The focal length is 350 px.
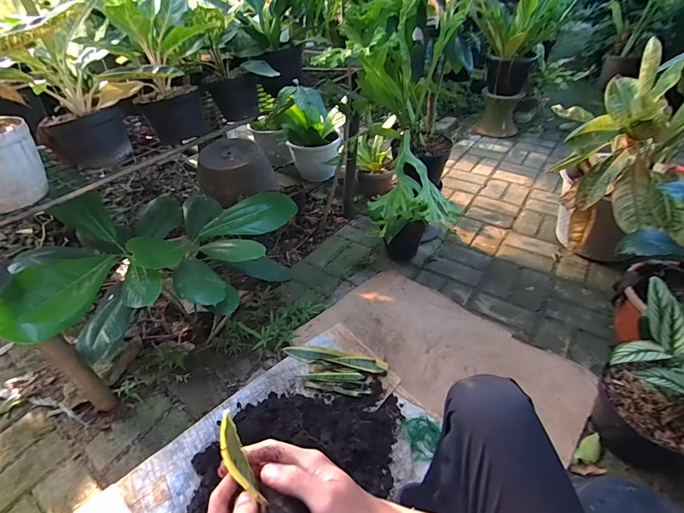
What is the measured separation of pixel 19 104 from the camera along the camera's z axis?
814mm

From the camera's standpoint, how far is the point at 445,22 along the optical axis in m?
1.022

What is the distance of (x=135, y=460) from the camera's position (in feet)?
2.797

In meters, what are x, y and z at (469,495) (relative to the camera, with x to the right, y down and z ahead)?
(0.142, 0.265, 0.393)

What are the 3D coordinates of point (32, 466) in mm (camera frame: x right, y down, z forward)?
(-737, 500, 864)

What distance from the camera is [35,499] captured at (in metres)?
0.811

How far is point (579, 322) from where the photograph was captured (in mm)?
1091

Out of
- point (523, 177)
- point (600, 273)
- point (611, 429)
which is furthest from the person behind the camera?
point (523, 177)

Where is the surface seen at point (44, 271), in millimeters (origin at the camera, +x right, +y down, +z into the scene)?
(-602, 29, 725)

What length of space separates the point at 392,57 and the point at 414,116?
0.671 feet

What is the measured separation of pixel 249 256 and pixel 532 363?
2.696 feet

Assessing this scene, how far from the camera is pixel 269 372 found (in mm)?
994

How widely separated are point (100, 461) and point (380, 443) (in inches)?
26.30

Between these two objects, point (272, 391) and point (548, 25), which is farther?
point (548, 25)

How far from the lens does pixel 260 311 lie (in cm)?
115.1

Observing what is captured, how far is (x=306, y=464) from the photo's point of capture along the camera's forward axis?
1.052ft

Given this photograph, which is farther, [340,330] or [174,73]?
[340,330]

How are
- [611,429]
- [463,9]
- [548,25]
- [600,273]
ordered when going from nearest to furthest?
[611,429], [463,9], [600,273], [548,25]

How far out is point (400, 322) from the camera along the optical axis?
1096mm

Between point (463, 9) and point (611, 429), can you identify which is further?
point (463, 9)

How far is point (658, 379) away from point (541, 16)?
7.265 ft

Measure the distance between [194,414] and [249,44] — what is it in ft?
3.324

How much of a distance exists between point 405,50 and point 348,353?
0.869 metres
